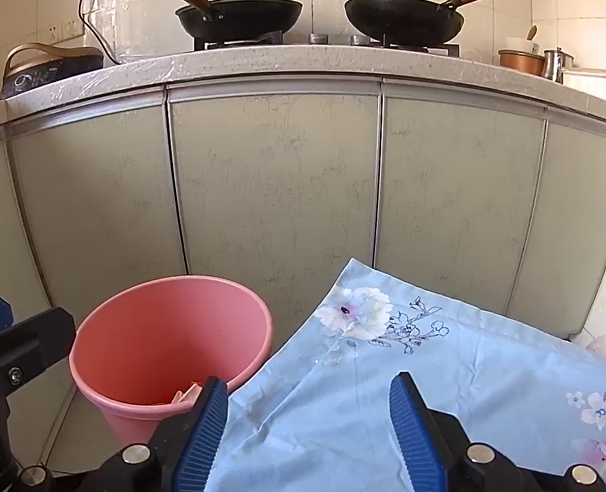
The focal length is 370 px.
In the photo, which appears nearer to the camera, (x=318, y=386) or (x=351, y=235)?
(x=318, y=386)

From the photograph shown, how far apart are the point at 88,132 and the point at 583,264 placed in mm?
1276

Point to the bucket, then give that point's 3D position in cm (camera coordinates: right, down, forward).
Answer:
(168, 336), at (-18.4, 12.0, 47.3)

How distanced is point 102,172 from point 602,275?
4.462ft

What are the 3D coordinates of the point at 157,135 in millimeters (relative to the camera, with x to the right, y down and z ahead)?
(-273, -212, 643)

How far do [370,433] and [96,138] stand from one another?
68.8cm

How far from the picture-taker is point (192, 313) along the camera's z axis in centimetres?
47.2

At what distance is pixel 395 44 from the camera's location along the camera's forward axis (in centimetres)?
81.8

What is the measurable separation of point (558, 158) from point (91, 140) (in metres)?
1.018

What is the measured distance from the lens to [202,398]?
0.102 metres

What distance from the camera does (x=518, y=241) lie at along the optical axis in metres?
0.800

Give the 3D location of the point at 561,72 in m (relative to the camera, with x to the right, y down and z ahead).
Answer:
(0.782, -0.562, 0.849)

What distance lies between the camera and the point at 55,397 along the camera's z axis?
0.716 m

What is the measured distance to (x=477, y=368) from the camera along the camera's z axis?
1.038 feet

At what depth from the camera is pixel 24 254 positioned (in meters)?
0.664

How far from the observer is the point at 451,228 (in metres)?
0.774

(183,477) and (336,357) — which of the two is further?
(336,357)

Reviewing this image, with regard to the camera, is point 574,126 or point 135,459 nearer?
point 135,459
